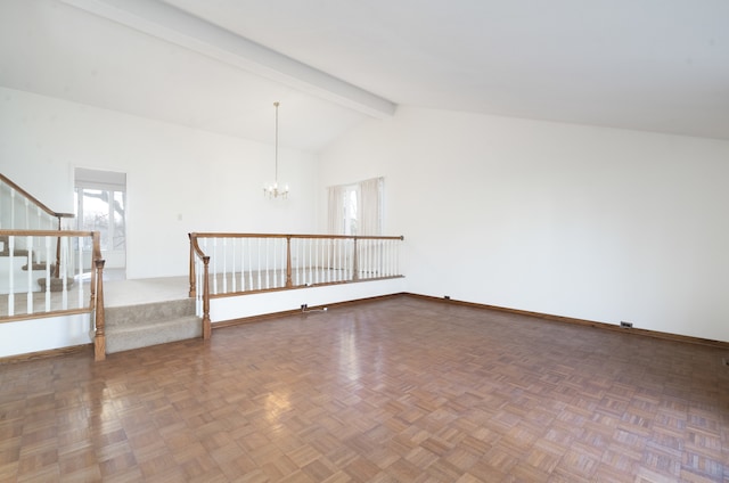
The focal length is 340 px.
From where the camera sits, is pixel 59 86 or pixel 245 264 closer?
pixel 59 86

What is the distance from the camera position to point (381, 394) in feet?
8.52

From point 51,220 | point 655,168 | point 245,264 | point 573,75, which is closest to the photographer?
point 573,75

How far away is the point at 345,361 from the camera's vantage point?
10.8ft

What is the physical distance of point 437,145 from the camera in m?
6.61

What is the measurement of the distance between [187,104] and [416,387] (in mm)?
6075

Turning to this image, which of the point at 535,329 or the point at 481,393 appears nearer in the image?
the point at 481,393

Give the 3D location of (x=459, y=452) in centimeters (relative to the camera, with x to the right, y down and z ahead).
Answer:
(53, 118, 191)

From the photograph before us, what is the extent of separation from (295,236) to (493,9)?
12.7 ft

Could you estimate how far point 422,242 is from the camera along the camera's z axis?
22.4 ft

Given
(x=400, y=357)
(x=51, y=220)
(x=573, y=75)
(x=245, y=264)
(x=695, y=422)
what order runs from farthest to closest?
(x=245, y=264) → (x=51, y=220) → (x=400, y=357) → (x=573, y=75) → (x=695, y=422)

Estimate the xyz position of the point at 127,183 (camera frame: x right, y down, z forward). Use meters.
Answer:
(-4.24, -1.03, 6.11)

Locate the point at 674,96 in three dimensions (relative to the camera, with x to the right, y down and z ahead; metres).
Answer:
(2.47, -1.16, 2.73)

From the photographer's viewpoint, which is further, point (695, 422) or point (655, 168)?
point (655, 168)

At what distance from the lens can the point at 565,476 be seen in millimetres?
1729

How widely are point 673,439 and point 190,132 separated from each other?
312 inches

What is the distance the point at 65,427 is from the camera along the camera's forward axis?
2121 mm

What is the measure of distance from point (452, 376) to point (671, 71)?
2.72 m

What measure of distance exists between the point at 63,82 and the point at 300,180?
473 centimetres

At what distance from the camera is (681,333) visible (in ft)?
13.8

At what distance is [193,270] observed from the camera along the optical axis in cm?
452

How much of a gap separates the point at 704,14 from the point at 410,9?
1.64 m

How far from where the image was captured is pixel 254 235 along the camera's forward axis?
15.8 feet
